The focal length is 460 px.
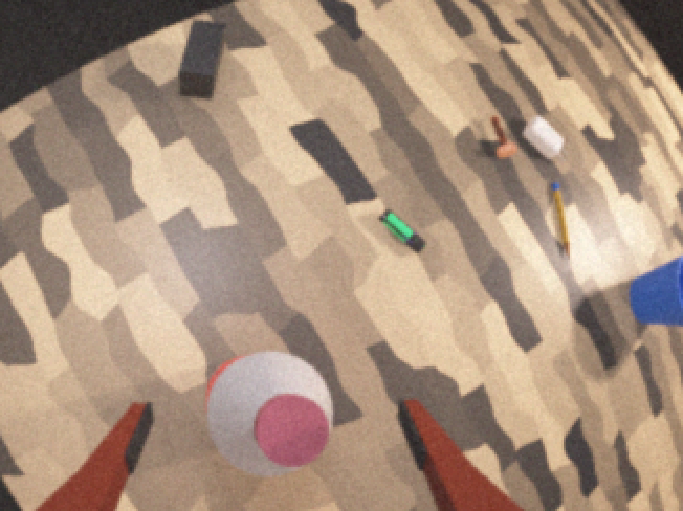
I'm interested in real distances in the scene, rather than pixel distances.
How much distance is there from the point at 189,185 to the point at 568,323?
0.430m

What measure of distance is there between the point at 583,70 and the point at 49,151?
0.709 meters

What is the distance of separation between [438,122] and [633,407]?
0.428 m

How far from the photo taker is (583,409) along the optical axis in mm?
472

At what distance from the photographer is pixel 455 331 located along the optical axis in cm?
44.2

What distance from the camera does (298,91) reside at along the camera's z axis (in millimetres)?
454

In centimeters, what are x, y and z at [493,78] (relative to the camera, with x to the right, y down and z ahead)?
(19.5, -22.3, 54.0)

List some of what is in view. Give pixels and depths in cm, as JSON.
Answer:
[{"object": "battery", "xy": [403, 231], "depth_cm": 43.4}, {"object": "pencil", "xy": [562, 218], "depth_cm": 50.9}, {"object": "bottle", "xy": [279, 424], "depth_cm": 17.5}, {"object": "box", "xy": [202, 59], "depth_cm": 38.7}, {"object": "cup", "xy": [663, 294], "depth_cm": 46.9}, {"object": "plug", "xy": [545, 139], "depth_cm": 51.1}]

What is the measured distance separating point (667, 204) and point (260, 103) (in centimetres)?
61.3

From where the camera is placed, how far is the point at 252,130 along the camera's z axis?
429mm

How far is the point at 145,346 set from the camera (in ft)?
1.169

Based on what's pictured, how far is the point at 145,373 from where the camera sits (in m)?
0.351

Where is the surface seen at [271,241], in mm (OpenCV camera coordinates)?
(-62, -12, 409)

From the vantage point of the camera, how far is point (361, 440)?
391 mm

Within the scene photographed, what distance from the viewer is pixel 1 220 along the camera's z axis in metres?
0.340
